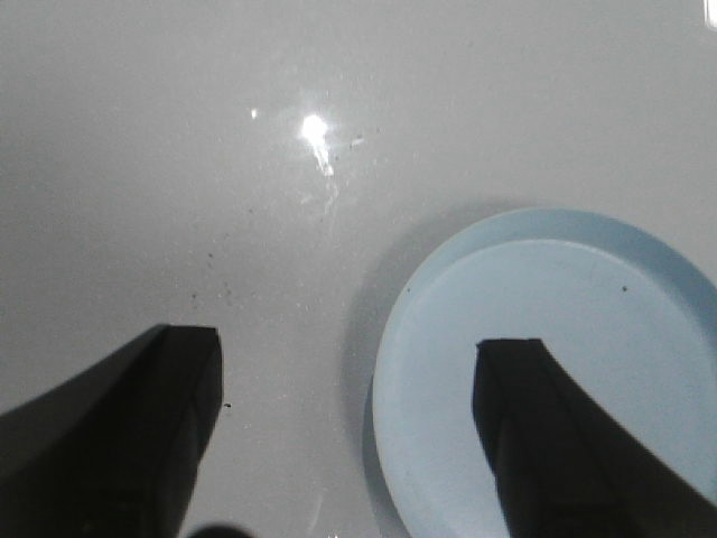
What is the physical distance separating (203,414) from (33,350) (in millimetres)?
195

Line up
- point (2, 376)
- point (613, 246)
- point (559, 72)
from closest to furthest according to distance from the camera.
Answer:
point (2, 376) → point (613, 246) → point (559, 72)

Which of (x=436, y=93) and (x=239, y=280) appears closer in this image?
(x=239, y=280)

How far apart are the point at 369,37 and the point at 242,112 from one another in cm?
8.9

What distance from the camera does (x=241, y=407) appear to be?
0.252m

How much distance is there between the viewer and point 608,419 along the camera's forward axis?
8.5 centimetres

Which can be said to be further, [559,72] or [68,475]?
[559,72]

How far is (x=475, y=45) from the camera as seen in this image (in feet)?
1.088

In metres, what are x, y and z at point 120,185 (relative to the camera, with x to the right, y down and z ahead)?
(-0.120, -0.029, 0.277)

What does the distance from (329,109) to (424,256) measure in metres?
0.097

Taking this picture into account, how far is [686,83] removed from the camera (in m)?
0.341

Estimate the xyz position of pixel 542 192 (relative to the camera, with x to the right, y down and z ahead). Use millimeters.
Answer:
(101, -29, 305)

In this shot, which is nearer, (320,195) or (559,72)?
(320,195)

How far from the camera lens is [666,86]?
0.338 meters

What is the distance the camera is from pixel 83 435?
0.248 feet

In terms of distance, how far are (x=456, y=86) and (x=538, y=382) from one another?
0.254m

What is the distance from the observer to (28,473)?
67 mm

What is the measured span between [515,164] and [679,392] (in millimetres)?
144

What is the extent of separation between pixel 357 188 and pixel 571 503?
233 millimetres

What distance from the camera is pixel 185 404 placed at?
8.7 centimetres

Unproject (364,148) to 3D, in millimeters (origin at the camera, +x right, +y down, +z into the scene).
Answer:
(3, -52, 301)

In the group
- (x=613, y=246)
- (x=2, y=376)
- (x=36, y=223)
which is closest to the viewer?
(x=2, y=376)

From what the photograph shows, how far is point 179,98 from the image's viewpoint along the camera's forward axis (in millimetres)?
297
